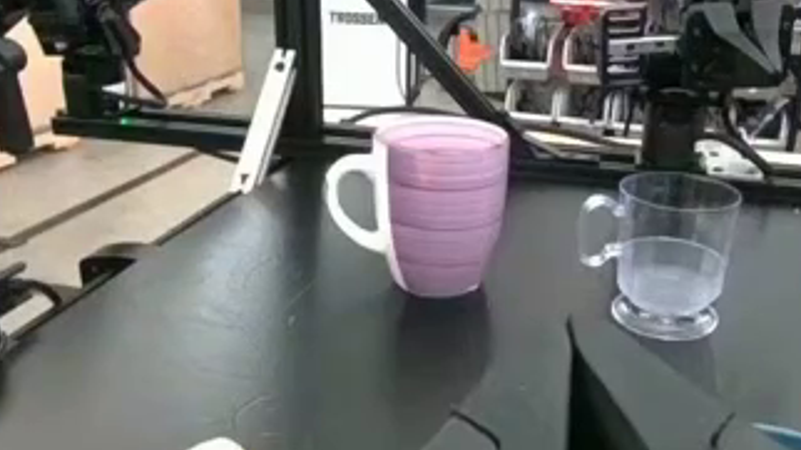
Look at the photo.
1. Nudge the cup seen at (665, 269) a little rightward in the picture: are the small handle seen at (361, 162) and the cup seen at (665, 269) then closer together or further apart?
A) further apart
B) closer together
A
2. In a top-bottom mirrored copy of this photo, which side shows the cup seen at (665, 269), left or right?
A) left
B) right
B
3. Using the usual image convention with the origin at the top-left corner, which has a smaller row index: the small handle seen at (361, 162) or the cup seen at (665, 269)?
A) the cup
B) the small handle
B
